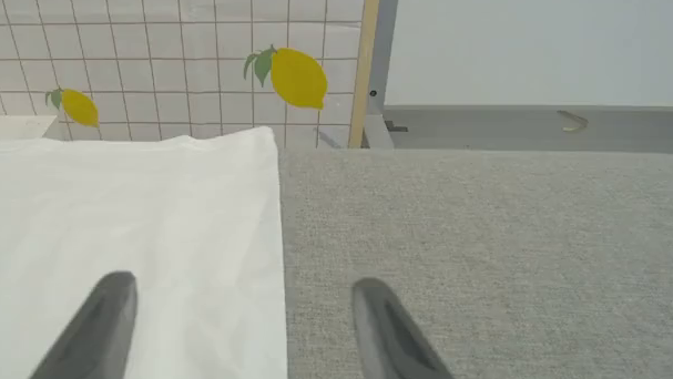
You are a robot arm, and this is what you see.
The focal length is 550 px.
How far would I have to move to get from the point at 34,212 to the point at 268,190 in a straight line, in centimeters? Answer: The 3D distance between the point at 34,212 and the point at 268,190 comes to 11.6 cm.
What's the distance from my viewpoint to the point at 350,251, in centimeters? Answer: The point at 350,251 appears at a camera distance of 23.6 cm.
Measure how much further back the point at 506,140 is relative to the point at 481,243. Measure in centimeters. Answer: The additional distance from the camera to the point at 506,140, beyond the point at 481,243, is 84.3 cm.
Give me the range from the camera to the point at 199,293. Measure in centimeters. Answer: The point at 199,293 appears at a camera distance of 20.2 cm.
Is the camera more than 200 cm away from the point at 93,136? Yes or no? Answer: no
